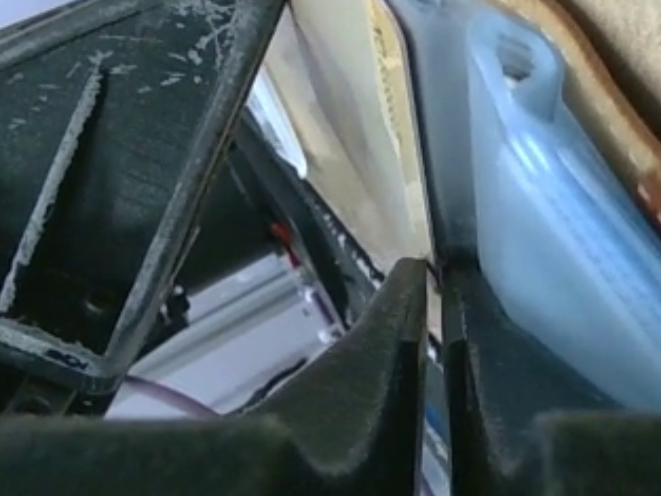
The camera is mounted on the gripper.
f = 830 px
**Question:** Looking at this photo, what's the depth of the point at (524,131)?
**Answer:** 77 millimeters

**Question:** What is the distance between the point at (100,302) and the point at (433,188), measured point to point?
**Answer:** 76 millimeters

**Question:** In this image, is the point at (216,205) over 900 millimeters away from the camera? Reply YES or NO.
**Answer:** NO

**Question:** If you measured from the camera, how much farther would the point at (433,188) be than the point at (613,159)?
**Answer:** 48 millimeters

